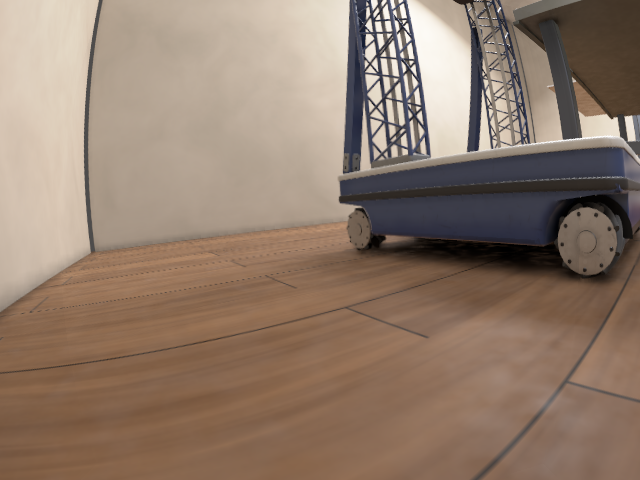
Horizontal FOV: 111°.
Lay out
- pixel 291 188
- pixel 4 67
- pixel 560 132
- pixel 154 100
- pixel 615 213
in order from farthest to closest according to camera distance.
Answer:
pixel 560 132, pixel 291 188, pixel 154 100, pixel 4 67, pixel 615 213

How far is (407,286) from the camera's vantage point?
41.7cm

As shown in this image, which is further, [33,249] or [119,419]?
[33,249]

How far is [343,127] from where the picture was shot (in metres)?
1.984

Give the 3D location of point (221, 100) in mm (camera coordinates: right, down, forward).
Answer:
(-520, -737, 1589)

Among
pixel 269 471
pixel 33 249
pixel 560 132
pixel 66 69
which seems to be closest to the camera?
pixel 269 471

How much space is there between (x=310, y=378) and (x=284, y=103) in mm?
1803

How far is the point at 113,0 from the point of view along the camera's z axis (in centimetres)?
120.5

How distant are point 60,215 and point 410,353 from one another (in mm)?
1072

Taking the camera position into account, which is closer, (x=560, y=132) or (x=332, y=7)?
(x=332, y=7)

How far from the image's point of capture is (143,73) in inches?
53.64

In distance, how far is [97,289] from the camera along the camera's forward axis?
1.687 feet

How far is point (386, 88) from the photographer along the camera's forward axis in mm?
2154

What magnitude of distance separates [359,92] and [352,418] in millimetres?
714

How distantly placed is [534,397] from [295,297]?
12.14 inches

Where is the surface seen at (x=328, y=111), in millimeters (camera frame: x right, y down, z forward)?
(52, -788, 1923)

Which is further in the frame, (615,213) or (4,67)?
(4,67)

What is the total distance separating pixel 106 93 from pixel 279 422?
172.6 centimetres

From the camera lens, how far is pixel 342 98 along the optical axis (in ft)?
6.463

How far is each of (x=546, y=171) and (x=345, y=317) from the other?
0.317 meters

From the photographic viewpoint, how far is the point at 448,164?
0.495m

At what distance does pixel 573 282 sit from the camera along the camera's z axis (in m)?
0.329

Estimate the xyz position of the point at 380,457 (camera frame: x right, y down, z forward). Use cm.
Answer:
(2.7, 9.8, 12.5)
